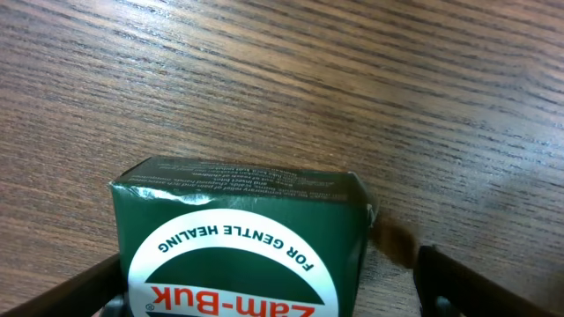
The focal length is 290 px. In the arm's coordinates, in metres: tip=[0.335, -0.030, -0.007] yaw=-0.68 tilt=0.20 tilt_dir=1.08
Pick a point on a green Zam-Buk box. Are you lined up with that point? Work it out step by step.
Green Zam-Buk box: pixel (241, 234)
Going straight down, the gripper lands at: (280, 260)
Gap right in the picture ≈ -0.010 m
Gap up in the picture ≈ 0.019 m
Picture right, in the arm's axes = (cos(yaw), sin(yaw)) = (cos(-0.68), sin(-0.68)) = (0.778, -0.629)
Picture up, in the arm's axes = (-sin(yaw), cos(yaw)) = (0.629, 0.778)
Move = gap right × picture right + gap up × picture up = -0.010 × (0.778, -0.629) + 0.019 × (0.629, 0.778) = (0.004, 0.021) m
New position = tip + move = (0.335, -0.030) + (0.004, 0.021) = (0.339, -0.009) m
Distance to move = √(0.004² + 0.021²) = 0.021 m
Lined up (within 0.02 m)? 0.021 ≥ 0.02, so no
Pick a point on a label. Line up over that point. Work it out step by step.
Label: pixel (212, 228)
Going straight down, the gripper lands at: (280, 260)
Gap right in the picture ≈ -0.017 m
Gap up in the picture ≈ 0.020 m
Picture right, in the arm's axes = (cos(yaw), sin(yaw)) = (cos(-0.68), sin(-0.68)) = (0.778, -0.629)
Picture up, in the arm's axes = (-sin(yaw), cos(yaw)) = (0.629, 0.778)
Move = gap right × picture right + gap up × picture up = -0.017 × (0.778, -0.629) + 0.020 × (0.629, 0.778) = (-0.001, 0.026) m
New position = tip + move = (0.335, -0.030) + (-0.001, 0.026) = (0.334, -0.004) m
Distance to move = √((-0.001)² + 0.026²) = 0.026 m
Lined up before moving (within 0.02 m)? 0.026 ≥ 0.02, so no
